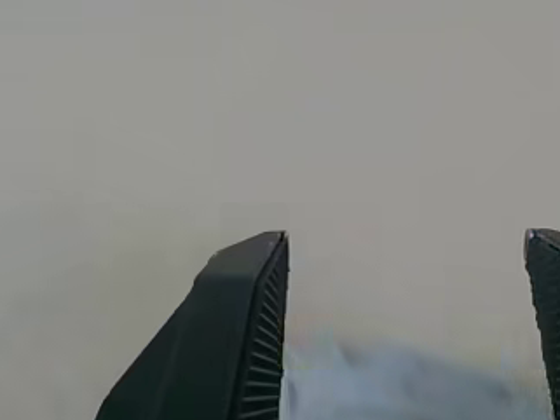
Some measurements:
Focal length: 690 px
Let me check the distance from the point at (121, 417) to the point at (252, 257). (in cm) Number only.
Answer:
2.8
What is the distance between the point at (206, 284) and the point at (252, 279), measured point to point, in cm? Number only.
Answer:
0.5
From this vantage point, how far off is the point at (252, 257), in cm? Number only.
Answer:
8.8
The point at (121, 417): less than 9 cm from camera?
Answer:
Yep.
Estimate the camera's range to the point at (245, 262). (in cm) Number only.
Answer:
8.6
